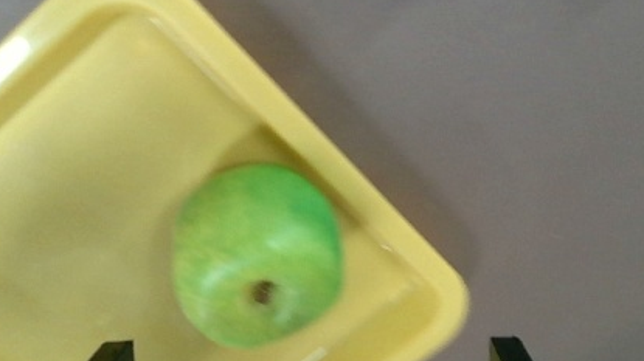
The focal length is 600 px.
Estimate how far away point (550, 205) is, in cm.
34.6
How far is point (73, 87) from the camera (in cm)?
27.0
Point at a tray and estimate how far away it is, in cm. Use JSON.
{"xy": [13, 223], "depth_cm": 29.3}
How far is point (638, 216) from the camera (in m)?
0.36
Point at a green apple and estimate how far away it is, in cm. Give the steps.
Pixel: (258, 247)
Endpoints: (258, 165), (258, 344)
Size in pixels = 344 - 165 = 179 px
Real size ≈ 7.8 cm
Distance from the camera = focal length * real size / size in pixels = 600 * 7.8 / 179 = 26.1 cm
